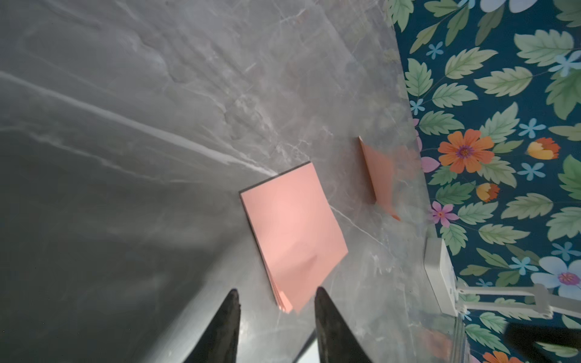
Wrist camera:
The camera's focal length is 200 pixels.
Q: Determine whether the pink sheet at (295,226) is within 3.8 centimeters of the end-effector fingertips.
A: no
